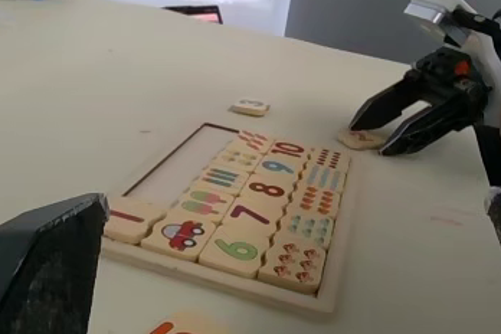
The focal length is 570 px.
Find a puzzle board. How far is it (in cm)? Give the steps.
Position in the image: (241, 212)
Edges: (114, 192), (347, 233)
Size in the image = sqrt((347 - 114)**2 + (233 - 192)**2) = 237 px
Physical size ~ 13.2 cm
Depth = focal length * physical size / size in the image = 570 * 13.2 / 237 = 31.7 cm
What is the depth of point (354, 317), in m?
0.251
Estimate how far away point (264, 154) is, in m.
0.398
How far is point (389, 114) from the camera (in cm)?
49.4
